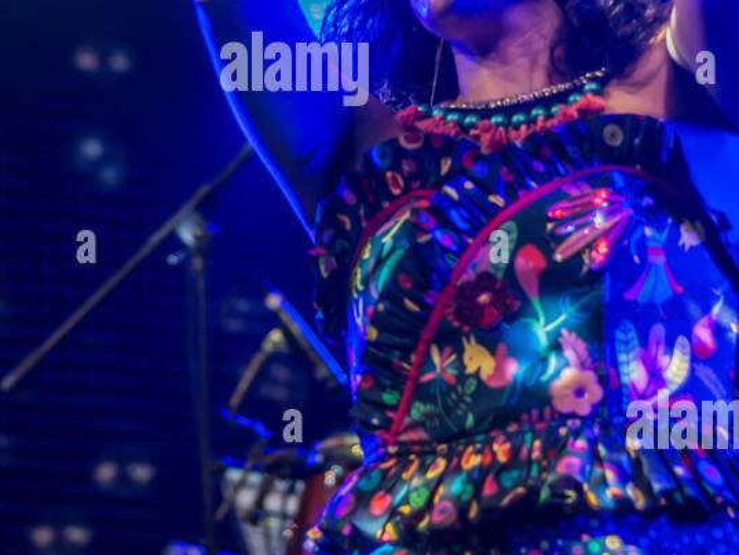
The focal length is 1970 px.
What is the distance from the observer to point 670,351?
1.78m

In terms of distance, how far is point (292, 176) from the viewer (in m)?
2.08

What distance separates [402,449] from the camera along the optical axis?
1.81 m

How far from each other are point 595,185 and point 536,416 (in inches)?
9.1

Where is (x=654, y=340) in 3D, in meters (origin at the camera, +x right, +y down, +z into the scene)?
(0.25, 0.06, 1.77)

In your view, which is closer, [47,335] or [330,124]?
[330,124]

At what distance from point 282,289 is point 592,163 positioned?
5.48 metres

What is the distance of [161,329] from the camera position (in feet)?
23.4

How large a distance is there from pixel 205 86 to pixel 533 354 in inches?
220

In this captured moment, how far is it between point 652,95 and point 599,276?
0.24m

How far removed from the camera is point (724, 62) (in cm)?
184

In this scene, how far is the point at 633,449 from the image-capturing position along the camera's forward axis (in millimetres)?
1722

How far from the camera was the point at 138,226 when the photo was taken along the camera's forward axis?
703 centimetres

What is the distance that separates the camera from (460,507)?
1.72m

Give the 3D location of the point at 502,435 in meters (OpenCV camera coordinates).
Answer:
(0.12, 0.14, 1.74)

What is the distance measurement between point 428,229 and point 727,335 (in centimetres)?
29

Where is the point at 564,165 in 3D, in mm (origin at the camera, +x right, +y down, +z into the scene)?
(182, -104, 1839)

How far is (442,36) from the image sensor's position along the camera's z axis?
2017 millimetres

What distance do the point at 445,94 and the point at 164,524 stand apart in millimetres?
4922

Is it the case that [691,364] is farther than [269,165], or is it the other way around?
[269,165]

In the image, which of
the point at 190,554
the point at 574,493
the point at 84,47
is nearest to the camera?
the point at 574,493

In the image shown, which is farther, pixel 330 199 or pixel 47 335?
pixel 47 335

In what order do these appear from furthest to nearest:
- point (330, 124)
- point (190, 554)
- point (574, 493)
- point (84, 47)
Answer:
point (84, 47), point (190, 554), point (330, 124), point (574, 493)
